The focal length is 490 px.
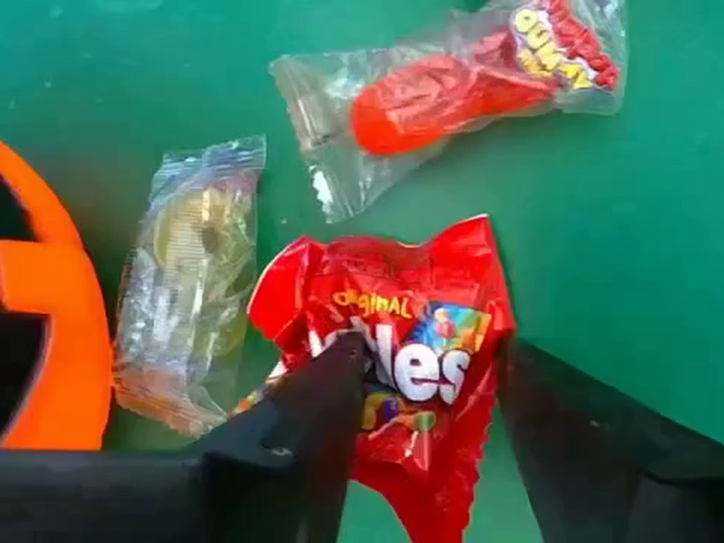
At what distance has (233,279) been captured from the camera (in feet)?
0.415

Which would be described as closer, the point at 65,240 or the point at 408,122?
the point at 408,122

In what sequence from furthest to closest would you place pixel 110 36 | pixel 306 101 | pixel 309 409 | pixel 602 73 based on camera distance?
pixel 110 36 > pixel 306 101 > pixel 602 73 > pixel 309 409

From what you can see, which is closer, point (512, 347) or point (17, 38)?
point (512, 347)

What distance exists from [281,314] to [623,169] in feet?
0.250

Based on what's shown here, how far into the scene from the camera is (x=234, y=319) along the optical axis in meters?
0.128

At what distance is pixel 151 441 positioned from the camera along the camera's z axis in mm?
141

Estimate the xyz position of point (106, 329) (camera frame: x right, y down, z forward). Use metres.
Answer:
(-0.069, 0.016, 0.134)

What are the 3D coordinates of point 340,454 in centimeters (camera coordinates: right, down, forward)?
(-0.3, 2.9, 7.6)

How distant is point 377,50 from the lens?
0.366 ft

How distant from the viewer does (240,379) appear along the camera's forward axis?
130 millimetres

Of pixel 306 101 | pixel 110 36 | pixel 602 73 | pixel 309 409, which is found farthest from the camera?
pixel 110 36

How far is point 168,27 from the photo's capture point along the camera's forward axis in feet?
0.448

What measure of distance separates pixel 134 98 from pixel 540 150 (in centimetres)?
11.2

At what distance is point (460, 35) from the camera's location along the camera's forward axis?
101 millimetres

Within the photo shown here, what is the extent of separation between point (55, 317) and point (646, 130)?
0.138 m

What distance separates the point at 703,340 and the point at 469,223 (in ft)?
0.166

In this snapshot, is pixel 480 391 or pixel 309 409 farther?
pixel 480 391

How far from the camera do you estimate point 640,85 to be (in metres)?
0.093

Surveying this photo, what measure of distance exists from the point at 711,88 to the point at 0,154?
0.546ft

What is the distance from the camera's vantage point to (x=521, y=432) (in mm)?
92

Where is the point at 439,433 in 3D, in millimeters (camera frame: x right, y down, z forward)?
(16, 33, 98)

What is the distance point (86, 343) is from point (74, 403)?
15mm
